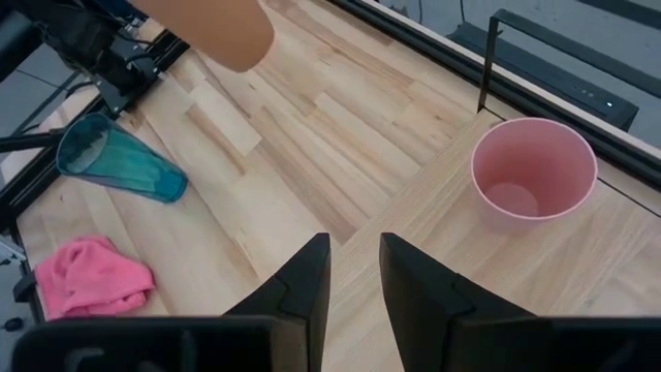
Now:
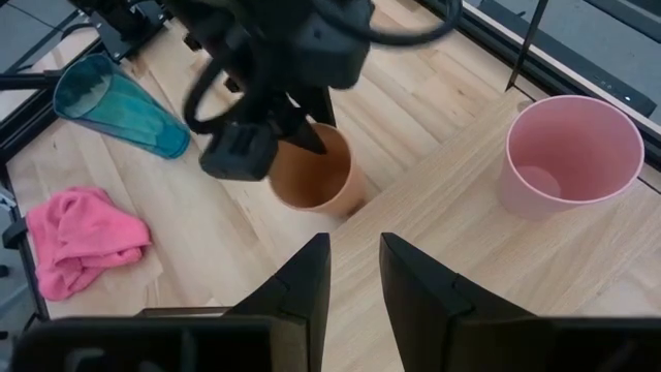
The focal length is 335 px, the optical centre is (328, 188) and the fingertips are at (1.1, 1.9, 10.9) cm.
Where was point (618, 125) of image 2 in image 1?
[572, 141]
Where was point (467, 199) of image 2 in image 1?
[450, 220]
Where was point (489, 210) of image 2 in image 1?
[471, 229]
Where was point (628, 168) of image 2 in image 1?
[586, 181]
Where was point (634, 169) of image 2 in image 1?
[591, 182]
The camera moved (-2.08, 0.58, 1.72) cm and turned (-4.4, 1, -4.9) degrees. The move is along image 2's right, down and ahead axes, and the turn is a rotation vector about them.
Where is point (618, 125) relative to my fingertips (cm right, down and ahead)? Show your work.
Same point in image 1: (572, 141)
Lens distortion: small
Without the rotation = (572, 141) rotated by (4.4, -1, 4.9) degrees = (570, 136)
Shift in x = 570 − 618 = -48 px
Pixels from centre = 570 − 328 = 242 px
Depth = (focal length × move right − pixels from centre × move ahead) ÷ shift = (335 × (-2.08) − 242 × 1.72) ÷ (-48) = (-696.8 − 416.24) ÷ (-48) = -1113.04 ÷ (-48) = 23.2 cm
Right of the camera ≈ 20.4 cm
Down from the camera ≈ -4.4 cm
Offset = (right, down, depth) − fingertips = (20.4, -4.4, 23.2) − (1.1, 1.9, 10.9) = (19.3, -6.3, 12.3) cm
Is that point where the fingertips would close? no
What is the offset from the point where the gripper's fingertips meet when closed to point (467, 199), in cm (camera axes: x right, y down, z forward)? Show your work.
Same point in image 1: (450, 220)
Lens distortion: small
Without the rotation = (450, 220) rotated by (4.4, -1, 4.9) degrees = (441, 204)
Shift in x = 441 − 467 = -26 px
Pixels from centre = 441 − 328 = 113 px
Depth = (focal length × move right − pixels from centre × move ahead) ÷ shift = (335 × (-2.08) − 113 × 1.72) ÷ (-26) = (-696.8 − 194.36) ÷ (-26) = -891.16 ÷ (-26) = 34.3 cm
Right of the camera = (x − centre x) × depth ÷ focal length = (467 − 328) × 34.3 ÷ 335 = 14.2 cm
Down from the camera = (y − centre y) × depth ÷ focal length = (199 − 188) × 34.3 ÷ 335 = 1.1 cm
Offset = (right, down, depth) − fingertips = (14.2, 1.1, 34.3) − (1.1, 1.9, 10.9) = (13.1, -0.8, 23.4) cm
Is that point where the fingertips would close? no
